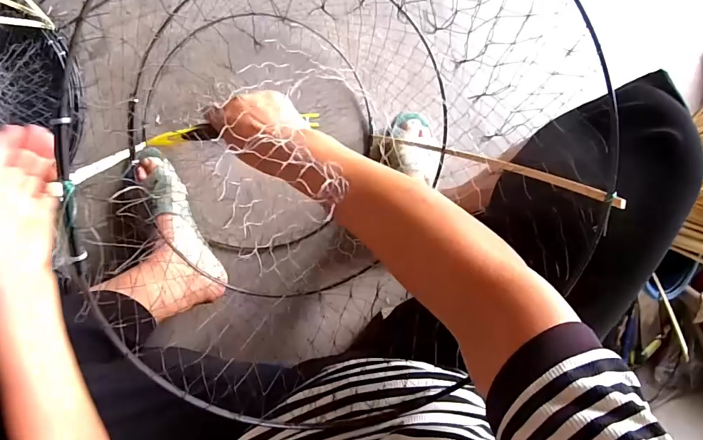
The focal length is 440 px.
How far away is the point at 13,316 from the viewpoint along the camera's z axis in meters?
0.225

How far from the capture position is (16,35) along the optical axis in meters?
0.417

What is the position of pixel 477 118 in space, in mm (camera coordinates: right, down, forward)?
(124, -98, 403)

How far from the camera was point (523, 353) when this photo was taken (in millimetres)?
210

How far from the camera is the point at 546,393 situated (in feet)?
0.617

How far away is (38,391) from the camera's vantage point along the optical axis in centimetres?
21.7

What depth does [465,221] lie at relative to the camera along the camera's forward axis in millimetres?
281

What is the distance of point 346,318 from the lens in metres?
0.613

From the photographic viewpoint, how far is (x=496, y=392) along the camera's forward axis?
0.719 ft

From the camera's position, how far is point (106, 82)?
1.746 feet

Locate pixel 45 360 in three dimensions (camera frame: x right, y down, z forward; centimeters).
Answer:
(-20.0, 9.1, 22.8)
